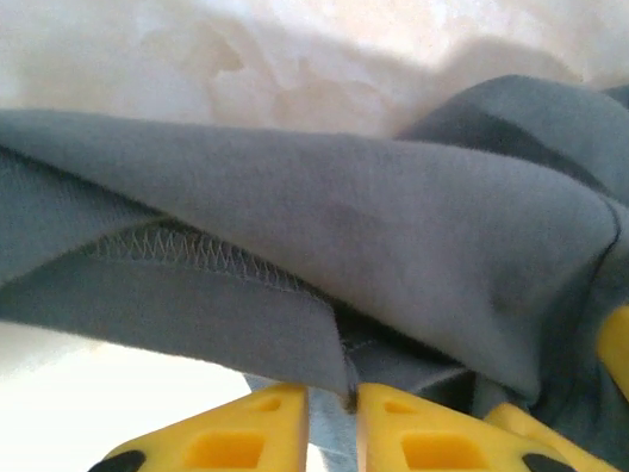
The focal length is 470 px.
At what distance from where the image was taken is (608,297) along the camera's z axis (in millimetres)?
131

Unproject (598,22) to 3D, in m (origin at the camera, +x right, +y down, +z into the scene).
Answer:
(0.116, -0.087, 0.185)

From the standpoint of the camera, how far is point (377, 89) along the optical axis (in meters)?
0.141

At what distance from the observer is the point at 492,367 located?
114 mm

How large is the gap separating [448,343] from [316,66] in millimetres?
81

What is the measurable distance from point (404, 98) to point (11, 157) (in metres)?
0.107

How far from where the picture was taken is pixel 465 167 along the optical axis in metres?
0.108

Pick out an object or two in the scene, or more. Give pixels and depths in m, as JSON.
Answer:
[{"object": "overlock stitching", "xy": [194, 250], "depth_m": 0.087}]

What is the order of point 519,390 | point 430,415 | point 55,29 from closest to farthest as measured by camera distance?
point 430,415
point 55,29
point 519,390

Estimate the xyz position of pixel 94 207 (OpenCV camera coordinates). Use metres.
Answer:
(-0.037, -0.005, 0.081)

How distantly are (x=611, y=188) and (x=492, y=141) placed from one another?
0.126ft

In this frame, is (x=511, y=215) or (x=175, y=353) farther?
(x=511, y=215)

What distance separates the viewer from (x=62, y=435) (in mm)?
115

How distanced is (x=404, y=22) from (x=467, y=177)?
0.203 ft

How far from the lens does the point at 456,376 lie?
4.45 inches

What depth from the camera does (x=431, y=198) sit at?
0.103m

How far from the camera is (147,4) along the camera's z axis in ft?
0.352

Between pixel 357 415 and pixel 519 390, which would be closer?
pixel 357 415
